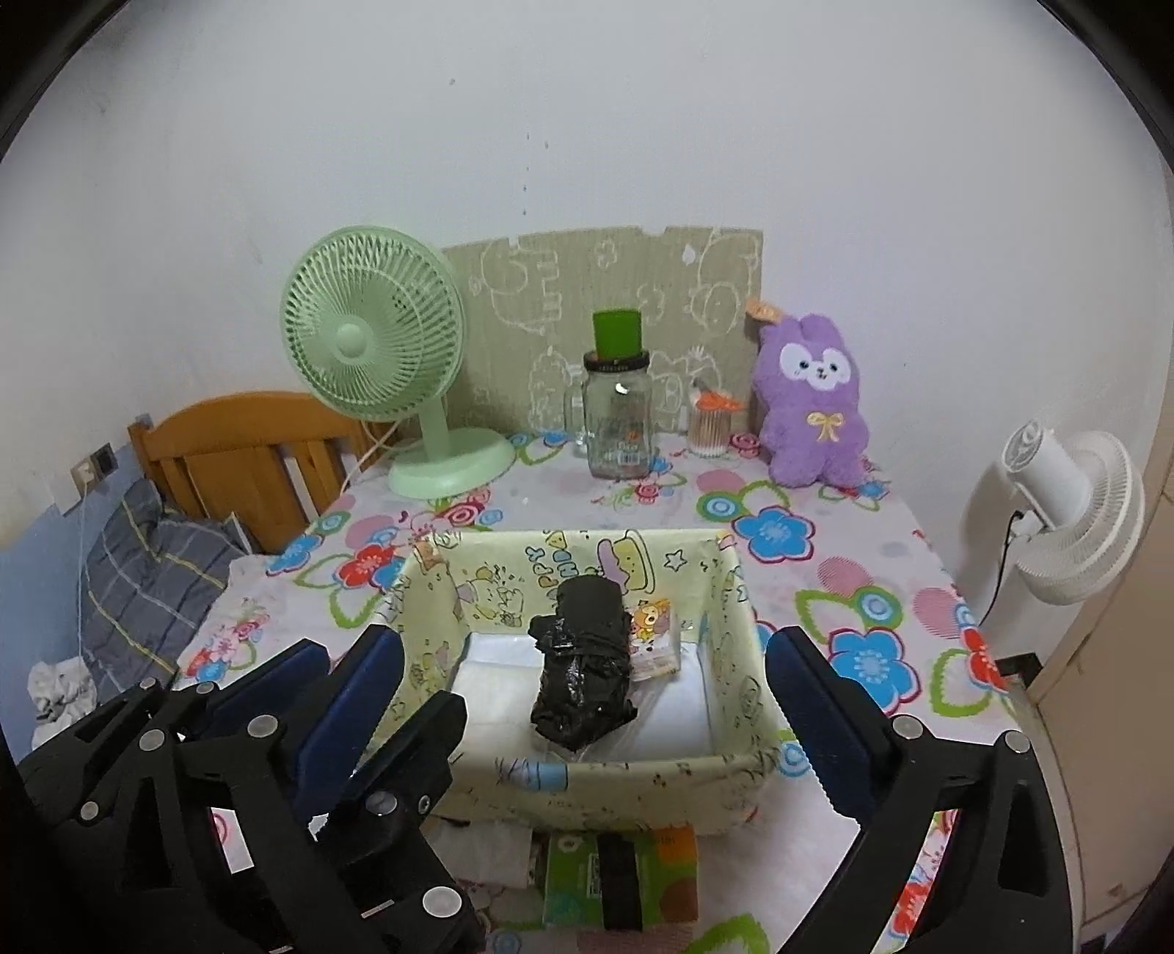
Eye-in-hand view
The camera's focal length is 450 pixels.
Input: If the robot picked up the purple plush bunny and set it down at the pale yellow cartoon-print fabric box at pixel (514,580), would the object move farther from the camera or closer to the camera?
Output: closer
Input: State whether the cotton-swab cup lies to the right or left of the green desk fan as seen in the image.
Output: right
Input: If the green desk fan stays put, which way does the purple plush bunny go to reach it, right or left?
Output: left
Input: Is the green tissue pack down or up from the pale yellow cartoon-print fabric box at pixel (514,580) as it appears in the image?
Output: down
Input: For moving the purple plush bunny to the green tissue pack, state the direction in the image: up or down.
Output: down
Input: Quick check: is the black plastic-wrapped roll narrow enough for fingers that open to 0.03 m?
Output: no
